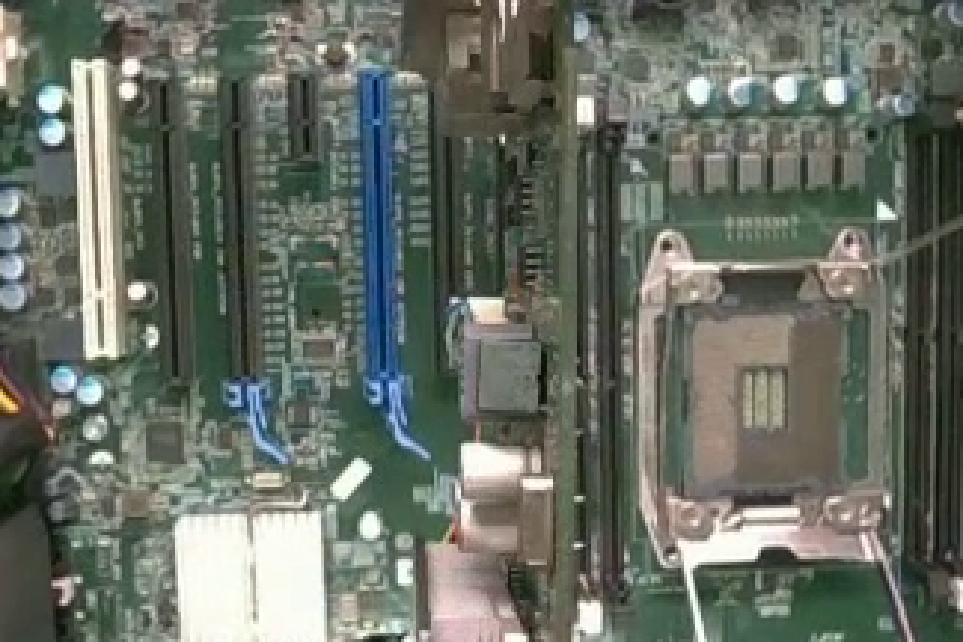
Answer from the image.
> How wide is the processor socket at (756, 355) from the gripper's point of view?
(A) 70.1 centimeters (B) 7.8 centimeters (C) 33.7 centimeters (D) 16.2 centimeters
(B)
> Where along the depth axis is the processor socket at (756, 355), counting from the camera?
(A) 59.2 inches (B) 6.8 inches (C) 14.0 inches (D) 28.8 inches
(C)
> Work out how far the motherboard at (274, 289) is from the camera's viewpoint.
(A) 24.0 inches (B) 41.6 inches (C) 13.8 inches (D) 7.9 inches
(C)
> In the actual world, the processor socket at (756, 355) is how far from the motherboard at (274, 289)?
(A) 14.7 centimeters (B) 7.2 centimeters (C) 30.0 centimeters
(A)
